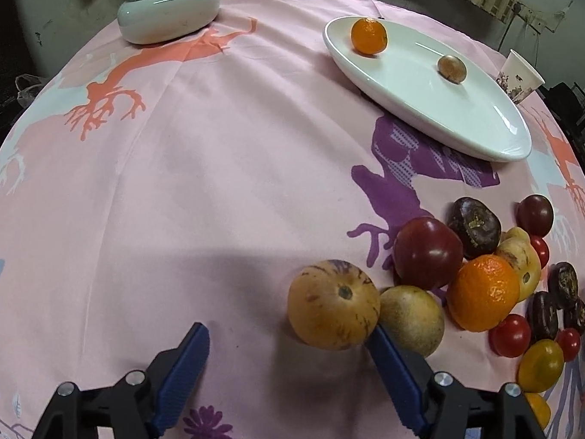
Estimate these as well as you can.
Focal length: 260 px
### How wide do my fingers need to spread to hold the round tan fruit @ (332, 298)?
0.041 m wide.

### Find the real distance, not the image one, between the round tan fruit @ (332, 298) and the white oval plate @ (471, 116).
About 0.272 m apart.

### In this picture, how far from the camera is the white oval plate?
It's roughly 0.209 m from the lens.

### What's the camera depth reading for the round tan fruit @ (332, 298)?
Somewhere near 0.105 m.

